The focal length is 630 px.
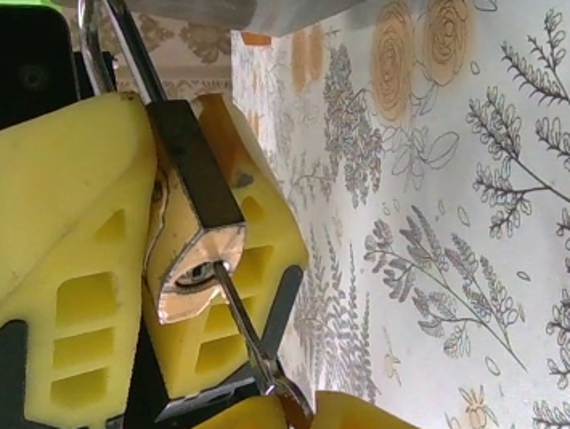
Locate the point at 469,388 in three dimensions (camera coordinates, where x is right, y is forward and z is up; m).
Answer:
(0.047, 0.161, -0.044)

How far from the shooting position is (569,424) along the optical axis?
0.395ft

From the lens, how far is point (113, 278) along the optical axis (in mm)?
103

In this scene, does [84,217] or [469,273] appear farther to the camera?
[469,273]

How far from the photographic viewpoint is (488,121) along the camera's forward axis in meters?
0.14

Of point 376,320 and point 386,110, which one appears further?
point 376,320

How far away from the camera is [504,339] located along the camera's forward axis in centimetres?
14.2

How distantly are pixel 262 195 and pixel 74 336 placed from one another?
0.04m

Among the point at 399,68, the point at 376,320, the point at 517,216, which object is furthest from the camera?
the point at 376,320

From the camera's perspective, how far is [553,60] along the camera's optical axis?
11.9 centimetres

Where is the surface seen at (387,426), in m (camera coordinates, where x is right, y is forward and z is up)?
(0.013, 0.080, -0.027)

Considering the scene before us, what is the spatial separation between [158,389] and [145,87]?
68 mm

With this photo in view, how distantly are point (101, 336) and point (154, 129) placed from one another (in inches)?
1.51

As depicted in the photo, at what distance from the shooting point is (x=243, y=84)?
59.2 centimetres

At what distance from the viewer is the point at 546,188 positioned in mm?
123

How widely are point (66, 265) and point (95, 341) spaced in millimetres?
20

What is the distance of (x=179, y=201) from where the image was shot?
0.09m
